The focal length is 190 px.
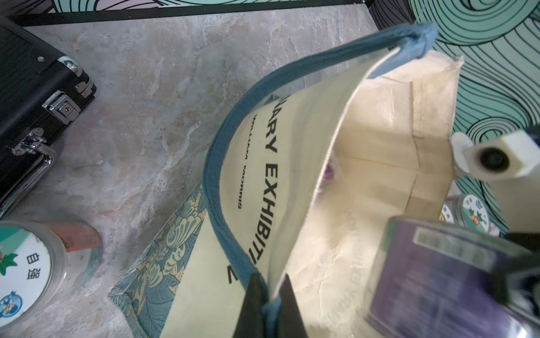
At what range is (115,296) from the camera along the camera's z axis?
234mm

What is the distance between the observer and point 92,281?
0.771 feet

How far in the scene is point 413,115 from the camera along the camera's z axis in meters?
0.191

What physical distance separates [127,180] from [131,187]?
0.039 feet

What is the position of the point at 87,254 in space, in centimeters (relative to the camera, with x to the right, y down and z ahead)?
(-19.9, 8.5, 21.0)

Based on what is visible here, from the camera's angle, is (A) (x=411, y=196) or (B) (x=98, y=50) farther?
(B) (x=98, y=50)

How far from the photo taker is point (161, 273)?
20.1 centimetres

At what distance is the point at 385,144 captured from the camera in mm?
225

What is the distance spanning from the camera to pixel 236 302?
0.103m

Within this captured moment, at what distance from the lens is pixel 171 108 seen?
0.309 m

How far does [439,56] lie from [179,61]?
353 millimetres

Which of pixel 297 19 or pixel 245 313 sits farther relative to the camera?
pixel 297 19

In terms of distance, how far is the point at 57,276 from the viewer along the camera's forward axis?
0.547 feet

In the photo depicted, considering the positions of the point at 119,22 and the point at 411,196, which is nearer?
the point at 411,196

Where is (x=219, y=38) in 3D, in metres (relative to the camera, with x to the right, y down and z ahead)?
(-0.092, -0.242, 0.366)

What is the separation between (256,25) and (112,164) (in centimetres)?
37.0

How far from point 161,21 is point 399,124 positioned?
40.9cm
